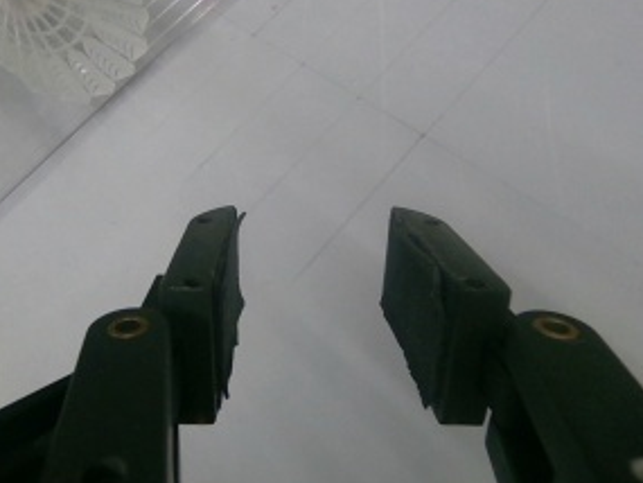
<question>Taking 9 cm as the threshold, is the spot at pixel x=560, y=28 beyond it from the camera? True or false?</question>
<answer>True.</answer>
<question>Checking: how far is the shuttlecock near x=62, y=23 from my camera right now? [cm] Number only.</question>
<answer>23.2</answer>
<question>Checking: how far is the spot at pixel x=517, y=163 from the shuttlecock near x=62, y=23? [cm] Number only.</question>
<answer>22.1</answer>
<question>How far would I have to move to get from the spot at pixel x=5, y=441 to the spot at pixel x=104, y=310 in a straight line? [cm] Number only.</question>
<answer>12.2</answer>
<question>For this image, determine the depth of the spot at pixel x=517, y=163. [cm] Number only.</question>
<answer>17.5</answer>
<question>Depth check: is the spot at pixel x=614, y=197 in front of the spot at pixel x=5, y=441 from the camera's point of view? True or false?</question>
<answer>False.</answer>
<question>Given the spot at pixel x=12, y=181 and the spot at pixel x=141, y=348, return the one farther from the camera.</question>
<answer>spot at pixel x=12, y=181</answer>
